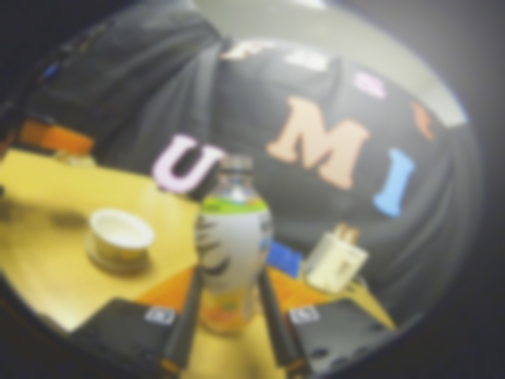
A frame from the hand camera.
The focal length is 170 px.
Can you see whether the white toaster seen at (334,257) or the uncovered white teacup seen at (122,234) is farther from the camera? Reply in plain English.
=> The white toaster, it's more distant.
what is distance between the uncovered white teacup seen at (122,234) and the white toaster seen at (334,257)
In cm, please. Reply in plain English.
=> Roughly 47.5 cm.
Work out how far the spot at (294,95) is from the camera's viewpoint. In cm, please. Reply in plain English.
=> Depth: 64.4 cm.
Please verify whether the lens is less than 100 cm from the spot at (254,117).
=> Yes
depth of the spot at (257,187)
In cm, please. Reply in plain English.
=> About 70.3 cm from the camera.
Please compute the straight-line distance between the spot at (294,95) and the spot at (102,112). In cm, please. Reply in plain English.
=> Looks like 94.7 cm.
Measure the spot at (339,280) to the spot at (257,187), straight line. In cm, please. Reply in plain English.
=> Roughly 50.3 cm.
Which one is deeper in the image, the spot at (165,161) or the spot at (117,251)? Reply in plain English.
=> It's the spot at (165,161).
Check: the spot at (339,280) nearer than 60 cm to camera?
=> Yes
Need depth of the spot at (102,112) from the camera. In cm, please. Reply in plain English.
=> Approximately 50.0 cm.
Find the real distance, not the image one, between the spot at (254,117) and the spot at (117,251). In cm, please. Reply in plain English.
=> roughly 73.4 cm
